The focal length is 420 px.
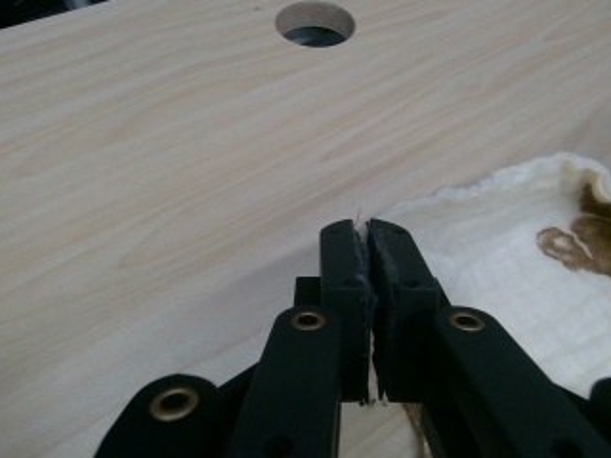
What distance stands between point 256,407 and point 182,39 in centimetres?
24.3

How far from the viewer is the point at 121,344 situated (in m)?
0.15

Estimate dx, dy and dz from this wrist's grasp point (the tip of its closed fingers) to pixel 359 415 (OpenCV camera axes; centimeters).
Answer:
(0.4, 5.6, 2.7)

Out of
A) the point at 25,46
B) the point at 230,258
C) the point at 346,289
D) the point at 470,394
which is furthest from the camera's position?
the point at 25,46

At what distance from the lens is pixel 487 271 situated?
0.17m

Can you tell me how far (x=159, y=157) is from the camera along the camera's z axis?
0.20 m

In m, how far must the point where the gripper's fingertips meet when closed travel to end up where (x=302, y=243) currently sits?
0.06

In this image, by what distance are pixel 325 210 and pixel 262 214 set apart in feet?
0.09

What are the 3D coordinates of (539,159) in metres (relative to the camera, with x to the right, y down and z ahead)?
(0.106, -0.032, 0.182)

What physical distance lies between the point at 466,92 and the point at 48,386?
23.4 centimetres

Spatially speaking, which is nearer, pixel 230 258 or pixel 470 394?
pixel 470 394

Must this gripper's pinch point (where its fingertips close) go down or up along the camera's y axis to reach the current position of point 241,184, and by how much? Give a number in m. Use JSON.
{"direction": "up", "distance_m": 0.028}

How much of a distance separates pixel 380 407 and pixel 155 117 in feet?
0.56

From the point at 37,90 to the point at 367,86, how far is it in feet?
0.57

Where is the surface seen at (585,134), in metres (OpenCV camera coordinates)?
(0.148, -0.050, 0.211)

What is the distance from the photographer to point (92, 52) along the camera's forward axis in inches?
9.31

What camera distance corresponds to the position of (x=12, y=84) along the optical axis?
0.22 meters

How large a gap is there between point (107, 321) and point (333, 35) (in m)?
0.22

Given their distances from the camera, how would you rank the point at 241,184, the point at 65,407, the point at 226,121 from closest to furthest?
1. the point at 65,407
2. the point at 241,184
3. the point at 226,121

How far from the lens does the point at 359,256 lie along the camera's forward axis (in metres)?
0.09

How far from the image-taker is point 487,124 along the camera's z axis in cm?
21.4

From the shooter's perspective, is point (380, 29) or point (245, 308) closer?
point (245, 308)

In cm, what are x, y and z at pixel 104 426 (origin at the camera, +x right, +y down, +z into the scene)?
(-6.6, 6.5, 13.8)

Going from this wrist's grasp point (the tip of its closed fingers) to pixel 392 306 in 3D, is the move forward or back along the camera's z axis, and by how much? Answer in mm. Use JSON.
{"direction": "back", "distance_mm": 35}

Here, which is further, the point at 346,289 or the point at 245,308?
the point at 245,308

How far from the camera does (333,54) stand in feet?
0.79

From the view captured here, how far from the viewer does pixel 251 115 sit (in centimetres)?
21.3
